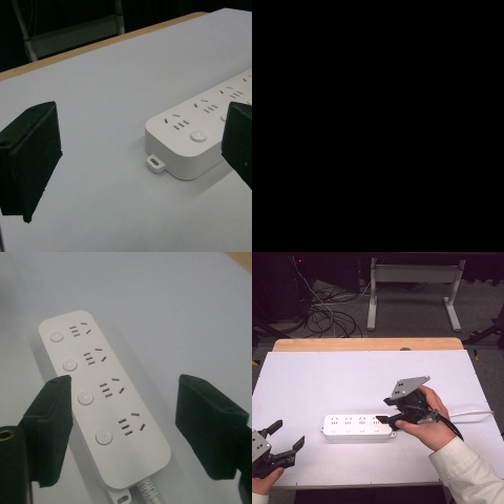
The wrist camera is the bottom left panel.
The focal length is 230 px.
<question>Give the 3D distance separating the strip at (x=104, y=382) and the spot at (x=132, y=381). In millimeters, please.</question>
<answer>approx. 53 mm</answer>
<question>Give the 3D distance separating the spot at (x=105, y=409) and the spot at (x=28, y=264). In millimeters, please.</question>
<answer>approx. 295 mm</answer>
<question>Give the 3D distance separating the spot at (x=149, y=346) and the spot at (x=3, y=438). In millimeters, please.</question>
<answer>approx. 262 mm</answer>
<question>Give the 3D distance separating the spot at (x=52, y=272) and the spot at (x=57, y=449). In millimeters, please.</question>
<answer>approx. 360 mm</answer>
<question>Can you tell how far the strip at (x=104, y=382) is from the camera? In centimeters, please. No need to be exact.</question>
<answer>approx. 23 cm</answer>
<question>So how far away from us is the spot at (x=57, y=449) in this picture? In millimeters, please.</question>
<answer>approx. 73 mm</answer>
